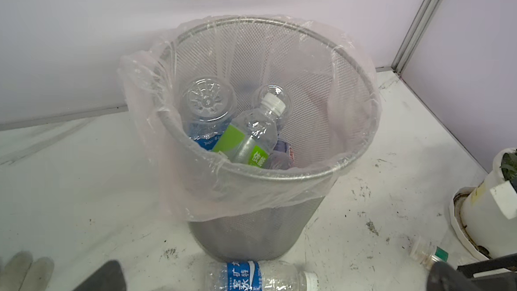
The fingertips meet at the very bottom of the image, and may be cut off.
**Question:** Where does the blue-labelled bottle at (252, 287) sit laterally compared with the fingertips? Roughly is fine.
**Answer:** left: 3cm

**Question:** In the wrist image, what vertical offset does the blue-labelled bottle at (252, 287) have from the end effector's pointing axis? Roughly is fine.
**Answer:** down: 29cm

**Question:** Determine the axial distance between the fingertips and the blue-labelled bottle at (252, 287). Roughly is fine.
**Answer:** 20cm

